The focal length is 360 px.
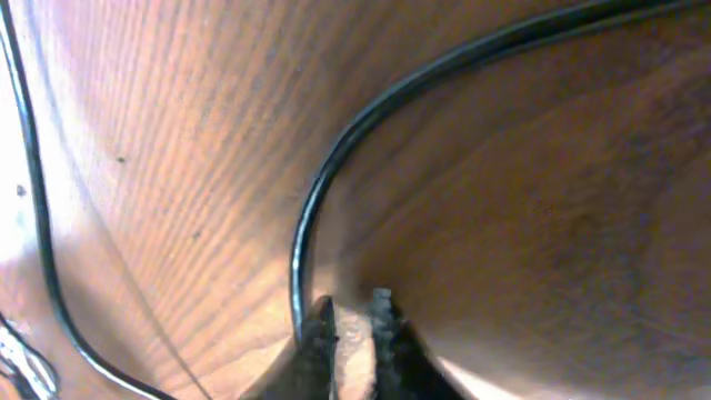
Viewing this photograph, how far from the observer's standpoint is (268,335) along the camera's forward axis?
12.9 centimetres

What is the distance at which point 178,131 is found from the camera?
0.374 feet

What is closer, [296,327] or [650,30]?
[650,30]

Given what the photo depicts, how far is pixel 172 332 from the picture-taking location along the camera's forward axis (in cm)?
17.4

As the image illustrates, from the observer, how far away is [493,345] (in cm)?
8.0

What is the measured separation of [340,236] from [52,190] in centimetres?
18.6

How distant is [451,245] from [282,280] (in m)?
0.06

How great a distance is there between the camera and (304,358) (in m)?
0.07

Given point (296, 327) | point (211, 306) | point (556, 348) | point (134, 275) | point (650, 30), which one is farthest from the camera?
point (134, 275)

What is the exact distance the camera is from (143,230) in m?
0.15

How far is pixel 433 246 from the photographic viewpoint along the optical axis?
3.13 inches

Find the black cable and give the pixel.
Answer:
[297,250]

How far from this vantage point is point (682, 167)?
2.07 inches

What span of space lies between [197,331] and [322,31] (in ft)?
0.46

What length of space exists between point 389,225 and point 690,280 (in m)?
0.05

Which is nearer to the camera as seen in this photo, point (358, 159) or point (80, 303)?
point (358, 159)

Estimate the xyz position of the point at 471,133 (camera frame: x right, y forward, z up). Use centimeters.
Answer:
(2.2, 6.7, 1.2)

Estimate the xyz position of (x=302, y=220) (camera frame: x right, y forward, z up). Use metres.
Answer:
(-0.013, 0.096, -0.006)
